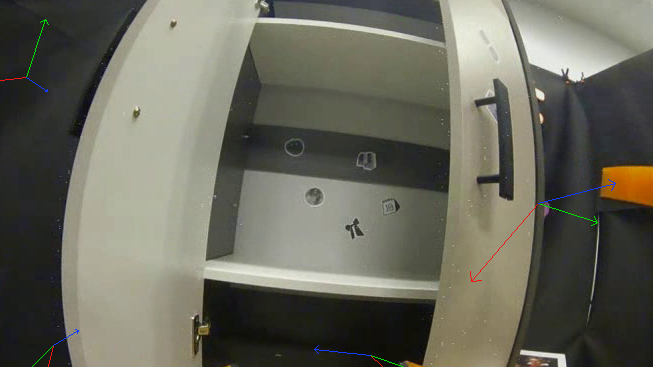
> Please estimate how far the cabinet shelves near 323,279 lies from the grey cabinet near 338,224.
about 10.7 inches
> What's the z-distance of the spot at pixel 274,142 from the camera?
about 26.3 inches
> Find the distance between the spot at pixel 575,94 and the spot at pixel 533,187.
about 45.4 inches
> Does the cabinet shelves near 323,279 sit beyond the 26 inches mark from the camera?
no
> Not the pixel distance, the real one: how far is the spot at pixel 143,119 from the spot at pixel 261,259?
about 19.9 inches
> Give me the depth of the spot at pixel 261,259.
about 25.2 inches
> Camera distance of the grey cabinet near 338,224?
about 26.1 inches
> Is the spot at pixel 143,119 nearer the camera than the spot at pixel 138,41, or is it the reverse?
the spot at pixel 138,41
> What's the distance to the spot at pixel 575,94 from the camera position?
about 42.8 inches
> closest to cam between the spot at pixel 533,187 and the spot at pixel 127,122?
the spot at pixel 127,122
